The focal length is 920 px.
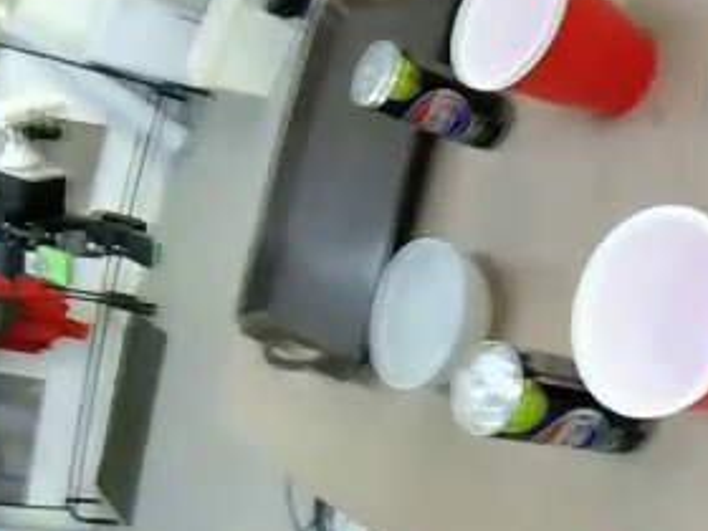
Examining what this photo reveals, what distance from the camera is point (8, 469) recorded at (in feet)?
13.701

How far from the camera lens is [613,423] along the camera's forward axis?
497 millimetres

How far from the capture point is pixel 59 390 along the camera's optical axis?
13.981 feet

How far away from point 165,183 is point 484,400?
403.2 centimetres

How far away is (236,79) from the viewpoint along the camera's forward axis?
11.979ft

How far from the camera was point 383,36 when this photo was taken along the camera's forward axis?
35.39 inches

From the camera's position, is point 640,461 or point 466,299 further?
point 466,299

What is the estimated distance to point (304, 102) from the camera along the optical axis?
100.6 centimetres

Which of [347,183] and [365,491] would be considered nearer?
[365,491]

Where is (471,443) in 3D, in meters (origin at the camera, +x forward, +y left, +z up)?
(0.655, -0.085, -0.130)

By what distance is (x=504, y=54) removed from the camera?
21.75 inches

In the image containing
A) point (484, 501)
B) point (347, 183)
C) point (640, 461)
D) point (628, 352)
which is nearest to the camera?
point (628, 352)

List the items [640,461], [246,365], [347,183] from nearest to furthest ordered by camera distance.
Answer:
[640,461] → [347,183] → [246,365]

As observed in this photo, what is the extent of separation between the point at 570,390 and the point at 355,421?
0.352m

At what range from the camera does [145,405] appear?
399.4 centimetres

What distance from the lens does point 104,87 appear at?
416.5 centimetres

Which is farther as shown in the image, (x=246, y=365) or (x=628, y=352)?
(x=246, y=365)

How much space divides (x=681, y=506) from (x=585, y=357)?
128mm

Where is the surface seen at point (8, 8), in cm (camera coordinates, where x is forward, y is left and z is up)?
(390.5, 158.9, 118.8)

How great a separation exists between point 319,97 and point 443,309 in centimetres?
42.1

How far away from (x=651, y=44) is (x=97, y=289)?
13.126 feet

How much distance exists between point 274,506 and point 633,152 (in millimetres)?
2417

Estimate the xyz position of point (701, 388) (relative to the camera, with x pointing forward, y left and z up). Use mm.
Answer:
(367, -147, -51)
